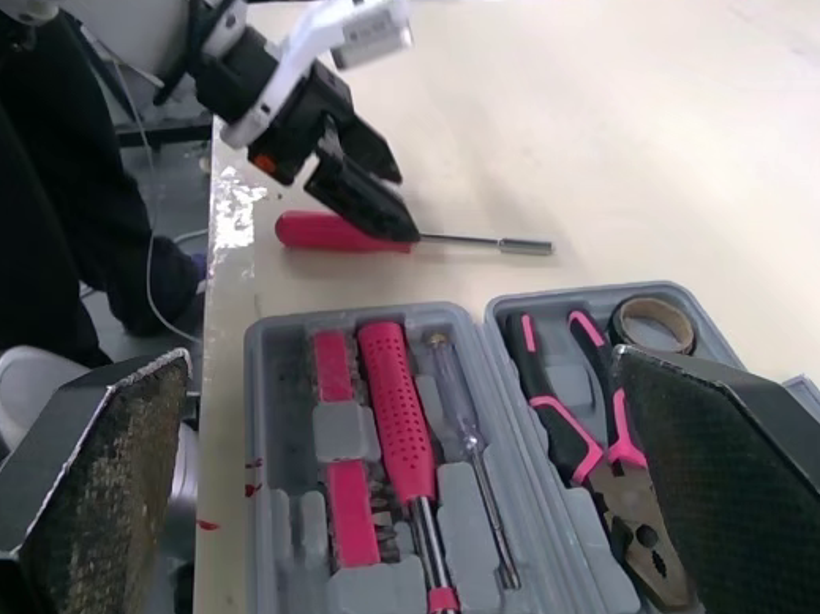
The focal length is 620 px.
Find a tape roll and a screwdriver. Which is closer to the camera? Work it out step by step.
Tape roll: pixel (643, 310), depth: about 33.1 cm
Screwdriver: pixel (319, 231), depth: about 37.7 cm
Compare the depths: 33.1 < 37.7
Closer to the camera: tape roll
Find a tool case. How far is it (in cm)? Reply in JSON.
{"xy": [313, 606], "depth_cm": 23.1}
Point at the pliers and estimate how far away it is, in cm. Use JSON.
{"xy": [615, 472], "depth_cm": 26.4}
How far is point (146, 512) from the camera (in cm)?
8.0
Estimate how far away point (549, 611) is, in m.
0.227
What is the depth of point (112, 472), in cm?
7.0
